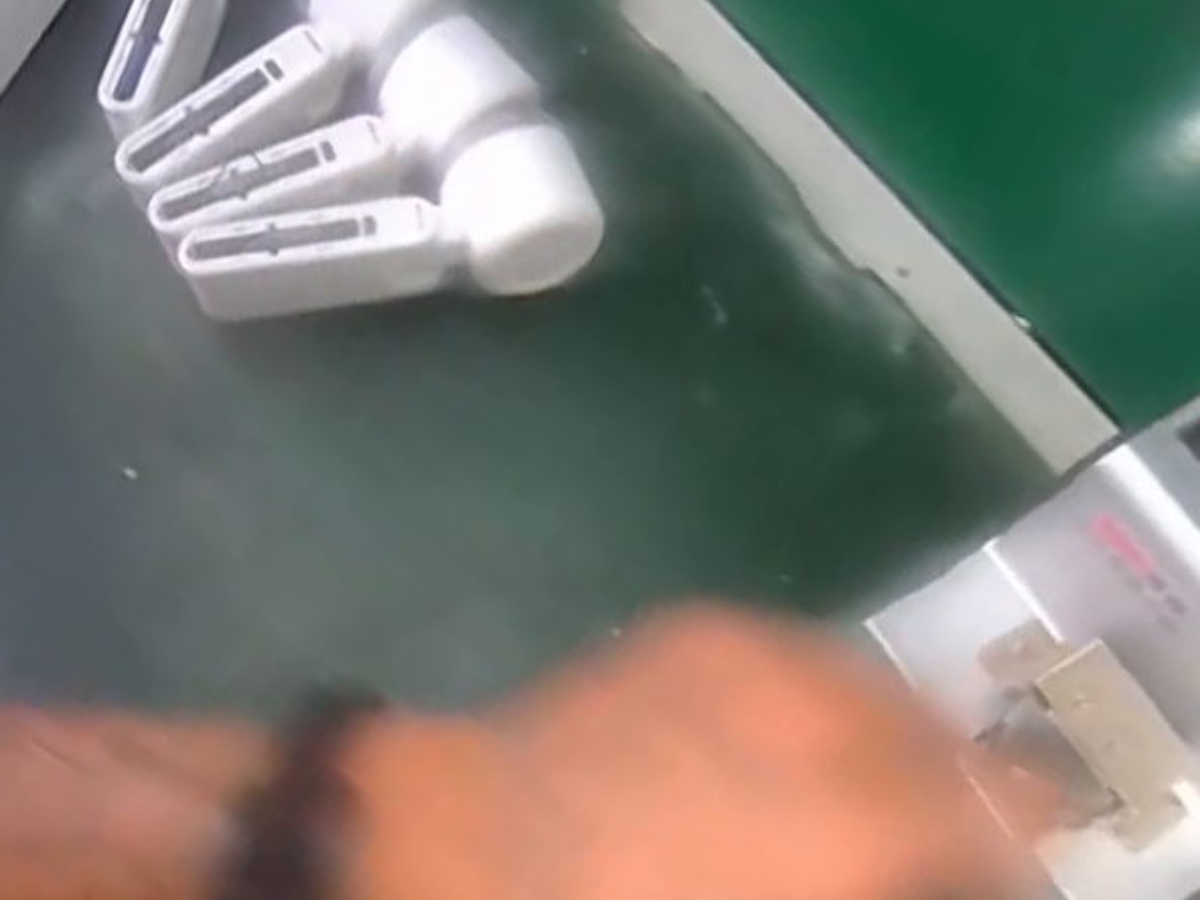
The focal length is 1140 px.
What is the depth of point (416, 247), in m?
0.430
